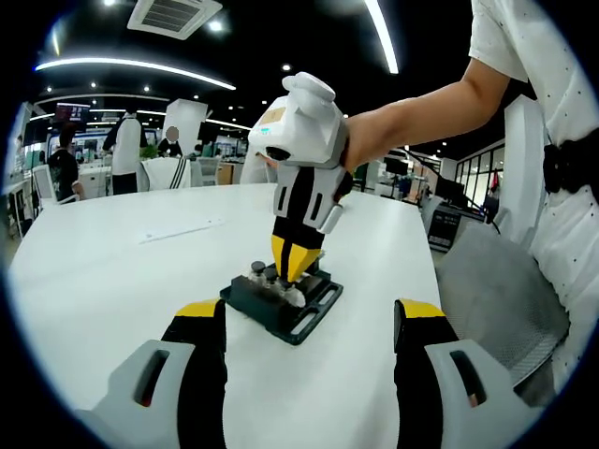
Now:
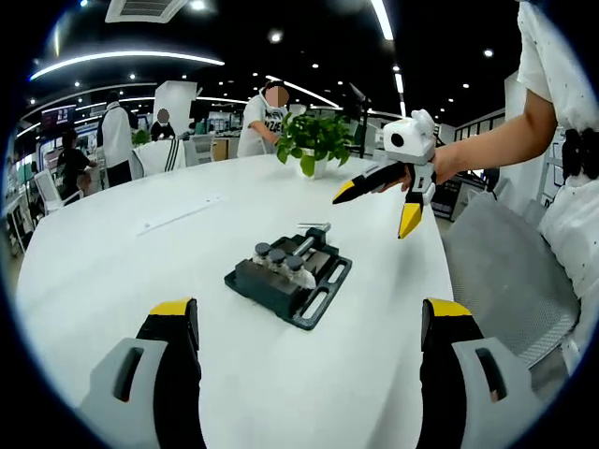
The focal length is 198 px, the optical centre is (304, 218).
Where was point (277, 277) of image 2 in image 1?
[269, 293]
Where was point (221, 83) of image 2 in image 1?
[231, 108]
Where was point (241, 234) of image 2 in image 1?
[238, 255]
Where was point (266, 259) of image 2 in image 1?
[260, 276]
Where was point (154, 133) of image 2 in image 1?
[162, 149]
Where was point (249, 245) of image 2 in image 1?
[245, 264]
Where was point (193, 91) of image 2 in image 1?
[203, 112]
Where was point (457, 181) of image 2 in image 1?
[456, 215]
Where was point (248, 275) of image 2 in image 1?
[242, 290]
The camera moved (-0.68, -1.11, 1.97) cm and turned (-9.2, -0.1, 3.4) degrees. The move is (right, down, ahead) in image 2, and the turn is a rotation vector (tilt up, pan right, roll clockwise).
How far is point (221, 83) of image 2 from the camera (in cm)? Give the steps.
In image 1: (231, 108)
Lens distortion: too large to triangulate
Estimated depth ~ 390.9 cm
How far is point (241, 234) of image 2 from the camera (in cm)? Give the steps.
In image 1: (238, 255)
Lens distortion: small
Corrected for the turn = (238, 255) rotated by (9.2, 0.1, -3.4) degrees = (241, 227)
Disparity in y = 227 - 234 = -7 px, too small to triangulate
Estimated depth ~ 38.7 cm
